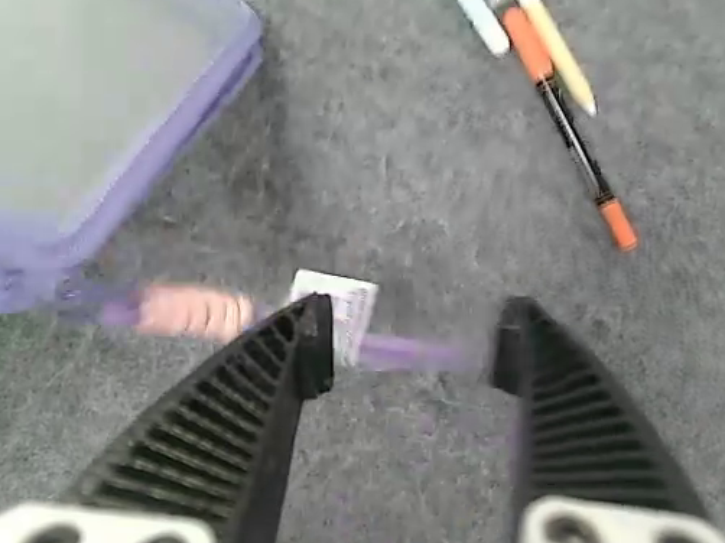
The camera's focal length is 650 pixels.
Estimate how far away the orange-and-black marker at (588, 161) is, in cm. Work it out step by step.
True size ~ 14.6 cm
Endpoints: (508, 8), (633, 247)
Size in the image = sqrt((633 - 508)**2 + (247 - 8)**2) = 270 px
Depth = focal length * true size / size in the image = 650 * 14.6 / 270 = 35.1 cm
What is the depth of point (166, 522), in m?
0.075
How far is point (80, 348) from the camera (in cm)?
29.8
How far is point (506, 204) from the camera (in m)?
0.343
